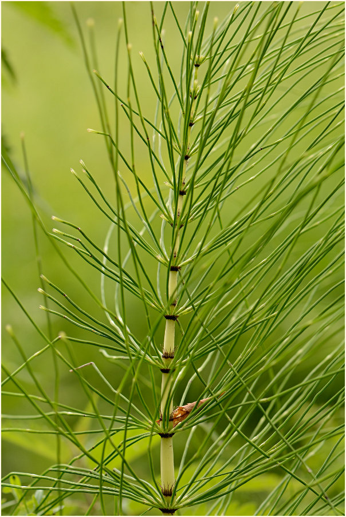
1. What distance is the pale green stem segment @ 170,346 from the camera at?
1) 49.6cm
2) 108.3cm
1
